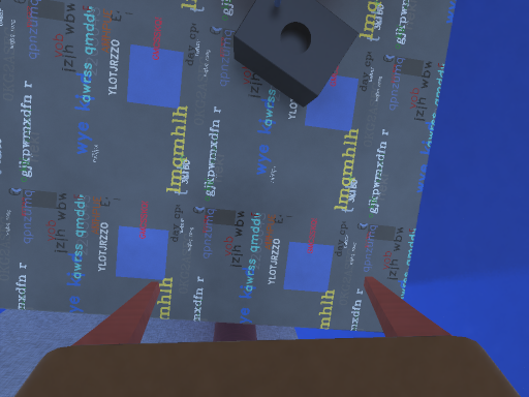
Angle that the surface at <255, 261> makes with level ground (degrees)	0
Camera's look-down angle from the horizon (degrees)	81
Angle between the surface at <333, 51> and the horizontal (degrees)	0
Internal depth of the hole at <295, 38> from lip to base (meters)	0.013
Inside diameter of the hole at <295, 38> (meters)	0.023
